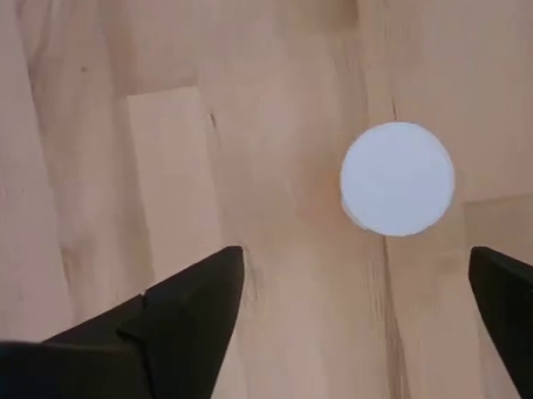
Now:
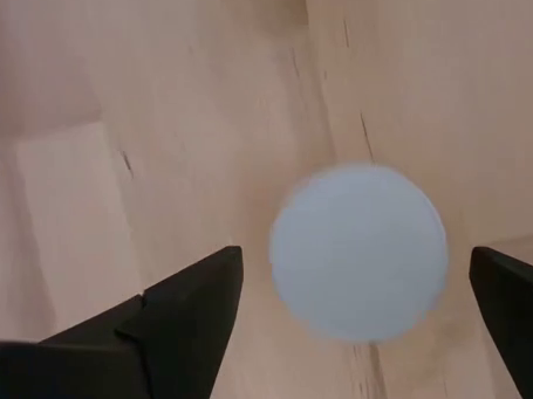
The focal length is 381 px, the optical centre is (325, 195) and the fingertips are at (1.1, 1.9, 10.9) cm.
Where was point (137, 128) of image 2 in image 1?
[224, 95]
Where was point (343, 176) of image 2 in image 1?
[386, 131]
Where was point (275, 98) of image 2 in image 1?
[328, 80]
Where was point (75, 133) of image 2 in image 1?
[176, 94]
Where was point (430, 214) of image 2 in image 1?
[445, 158]
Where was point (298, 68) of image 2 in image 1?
[347, 57]
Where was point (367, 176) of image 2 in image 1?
[403, 130]
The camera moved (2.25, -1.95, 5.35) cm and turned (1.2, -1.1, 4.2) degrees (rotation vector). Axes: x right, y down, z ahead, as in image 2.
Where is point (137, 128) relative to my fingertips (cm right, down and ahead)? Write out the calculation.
In image 1: (224, 95)
Lens distortion: small
Without the rotation = (224, 95) rotated by (-1.2, 1.1, -4.2) degrees = (226, 111)
Disparity in x = 226 - 137 = 89 px
Pixels from centre = 226 - 325 = -99 px
Depth = (focal length * move right - pixels from centre * move ahead) / disparity = (381 * 2.25 - (-99) * 5.35) / 89 = (857.25 - (-529.65)) / 89 = 1386.9 / 89 = 15.6 cm
Right of the camera = (x - centre x) * depth / focal length = (137 - 325) * 15.6 / 381 = -7.7 cm
Down from the camera = (y - centre y) * depth / focal length = (128 - 195) * 15.6 / 381 = -2.7 cm
Offset = (right, down, depth) - fingertips = (-7.7, -2.7, 15.6) - (1.1, 1.9, 10.9) = (-8.8, -4.6, 4.7) cm
Between the fingers? no
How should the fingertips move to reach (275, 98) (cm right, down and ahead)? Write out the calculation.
In image 1: (328, 80)
Lens distortion: small
Without the rotation = (328, 80) rotated by (-1.2, 1.1, -4.2) degrees = (327, 88)
Disparity in x = 327 - 275 = 52 px
Pixels from centre = 327 - 325 = 2 px
Depth = (focal length * move right - pixels from centre * move ahead) / disparity = (381 * 2.25 - 2 * 5.35) / 52 = (857.25 - 10.7) / 52 = 846.55 / 52 = 16.3 cm
Right of the camera = (x - centre x) * depth / focal length = (275 - 325) * 16.3 / 381 = -2.1 cm
Down from the camera = (y - centre y) * depth / focal length = (98 - 195) * 16.3 / 381 = -4.1 cm
Offset = (right, down, depth) - fingertips = (-2.1, -4.1, 16.3) - (1.1, 1.9, 10.9) = (-3.2, -6.0, 5.4) cm
Between the fingers? no
